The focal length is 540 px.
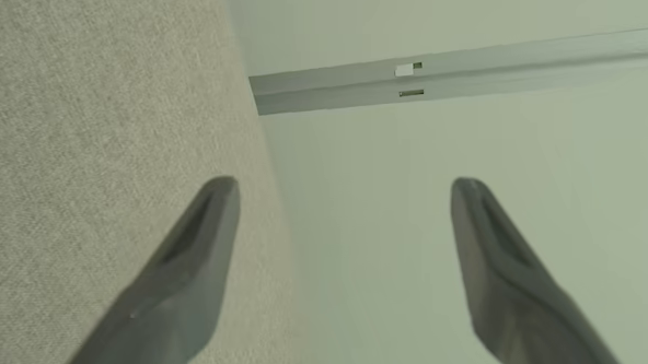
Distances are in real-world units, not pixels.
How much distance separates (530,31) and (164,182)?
0.57 m

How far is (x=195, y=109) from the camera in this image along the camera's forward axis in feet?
1.00

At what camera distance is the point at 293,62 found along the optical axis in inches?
29.39

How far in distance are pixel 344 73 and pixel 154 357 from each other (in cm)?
70.1

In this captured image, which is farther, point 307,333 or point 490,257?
point 307,333

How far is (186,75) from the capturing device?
0.30 m

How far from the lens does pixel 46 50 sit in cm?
19.1

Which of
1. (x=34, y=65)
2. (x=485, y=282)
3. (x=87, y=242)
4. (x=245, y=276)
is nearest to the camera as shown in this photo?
(x=485, y=282)

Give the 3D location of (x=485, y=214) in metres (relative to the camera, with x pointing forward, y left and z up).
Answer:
(0.095, -0.029, -0.006)

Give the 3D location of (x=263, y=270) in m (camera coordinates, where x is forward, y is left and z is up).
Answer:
(0.401, 0.045, -0.066)

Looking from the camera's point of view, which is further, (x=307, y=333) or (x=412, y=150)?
(x=412, y=150)

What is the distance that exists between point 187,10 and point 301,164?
55.4cm

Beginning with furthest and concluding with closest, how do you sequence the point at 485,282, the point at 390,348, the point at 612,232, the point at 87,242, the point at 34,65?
the point at 390,348
the point at 612,232
the point at 87,242
the point at 34,65
the point at 485,282

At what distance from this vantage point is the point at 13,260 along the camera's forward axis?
0.17m

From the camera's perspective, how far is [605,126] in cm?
74.6

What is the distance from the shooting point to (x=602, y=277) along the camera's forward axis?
2.931 ft

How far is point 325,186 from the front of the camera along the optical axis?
2.847ft

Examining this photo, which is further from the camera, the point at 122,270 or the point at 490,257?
the point at 122,270

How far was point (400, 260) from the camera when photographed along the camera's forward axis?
3.049 feet

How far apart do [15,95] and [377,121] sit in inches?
25.36

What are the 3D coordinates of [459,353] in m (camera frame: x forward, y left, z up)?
(1.036, -0.260, -0.330)

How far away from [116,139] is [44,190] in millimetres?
48

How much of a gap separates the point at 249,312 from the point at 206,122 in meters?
0.13
